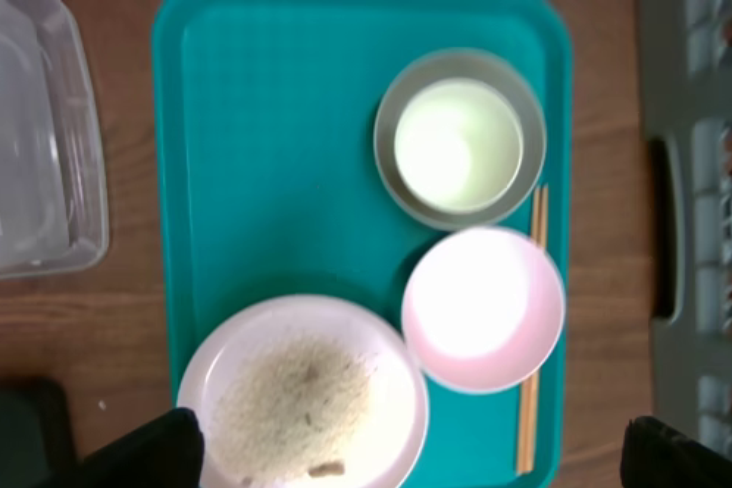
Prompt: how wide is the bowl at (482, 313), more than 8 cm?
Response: yes

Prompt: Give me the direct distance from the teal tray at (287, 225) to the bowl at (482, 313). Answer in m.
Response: 0.168

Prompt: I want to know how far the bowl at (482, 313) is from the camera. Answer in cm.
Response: 38.6

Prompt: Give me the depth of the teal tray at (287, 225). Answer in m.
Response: 0.360

